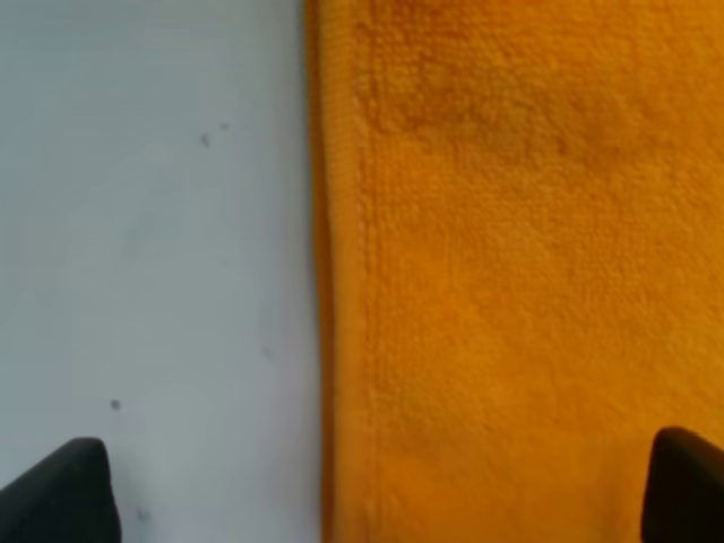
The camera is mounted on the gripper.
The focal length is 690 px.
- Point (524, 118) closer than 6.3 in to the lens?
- yes
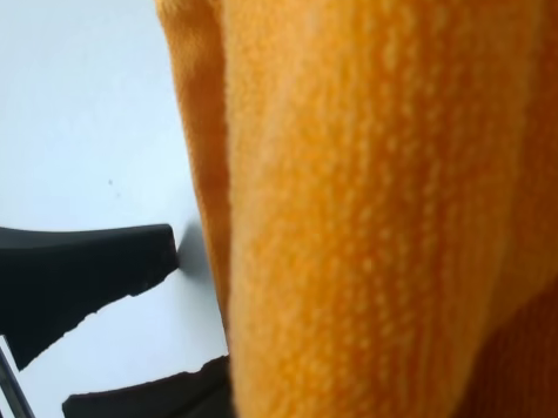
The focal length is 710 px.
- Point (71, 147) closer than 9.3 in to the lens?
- no
